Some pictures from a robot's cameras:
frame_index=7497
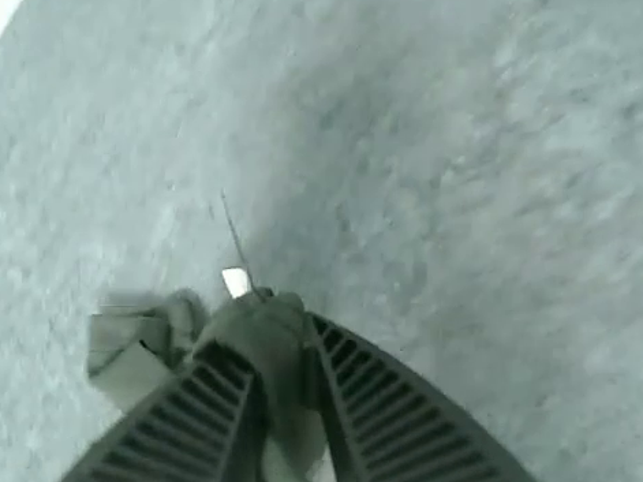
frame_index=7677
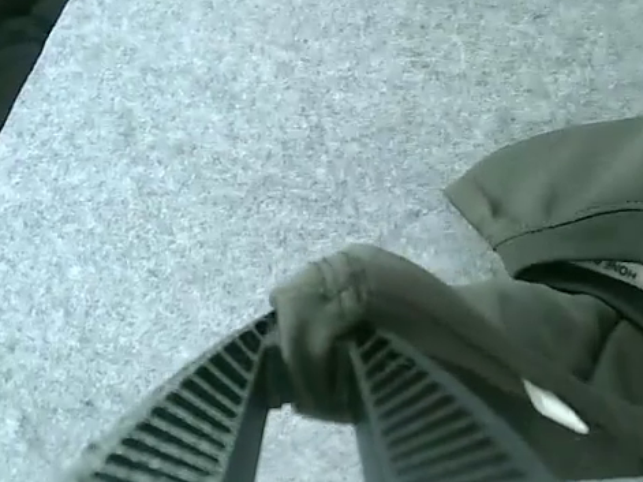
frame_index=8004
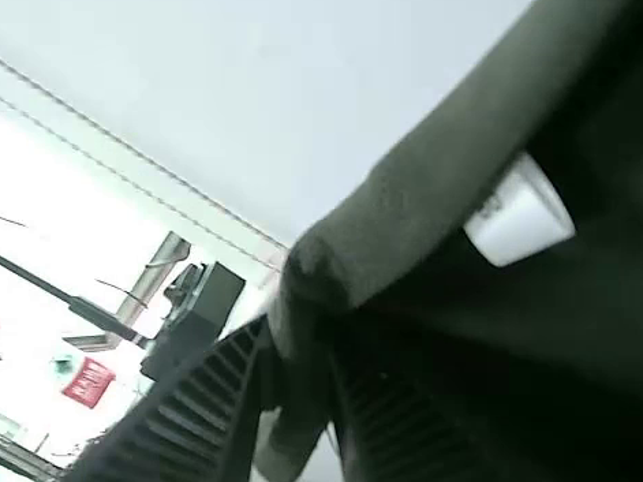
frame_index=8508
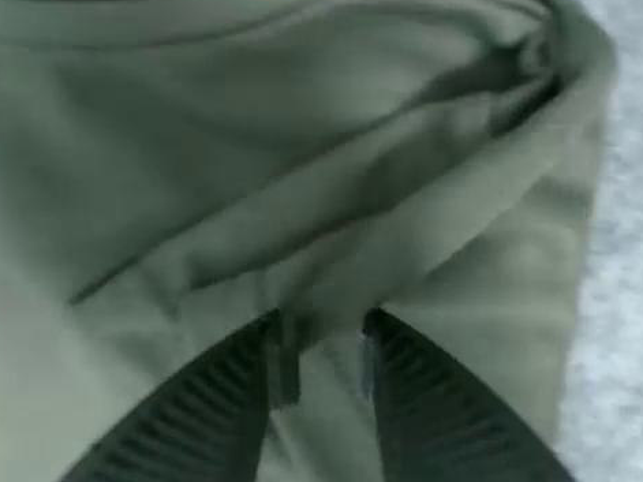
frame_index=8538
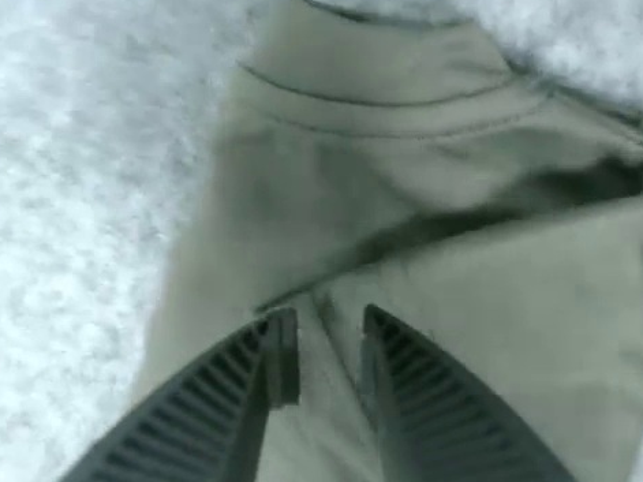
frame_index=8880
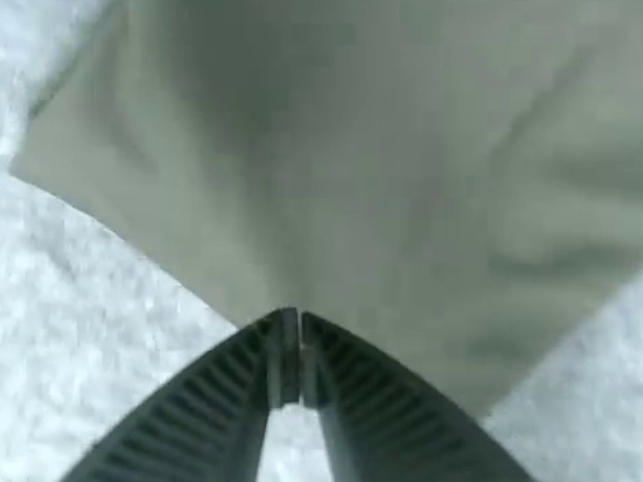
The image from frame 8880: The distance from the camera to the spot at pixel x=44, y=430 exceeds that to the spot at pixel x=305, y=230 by 1.3 inches.
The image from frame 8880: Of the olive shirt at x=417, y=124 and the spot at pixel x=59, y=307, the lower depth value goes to the olive shirt at x=417, y=124.
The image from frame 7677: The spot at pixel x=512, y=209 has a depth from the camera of 11.0 inches.
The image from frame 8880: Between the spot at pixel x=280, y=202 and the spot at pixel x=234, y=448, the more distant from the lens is the spot at pixel x=280, y=202.
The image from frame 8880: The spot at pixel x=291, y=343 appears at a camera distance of 5.0 inches.
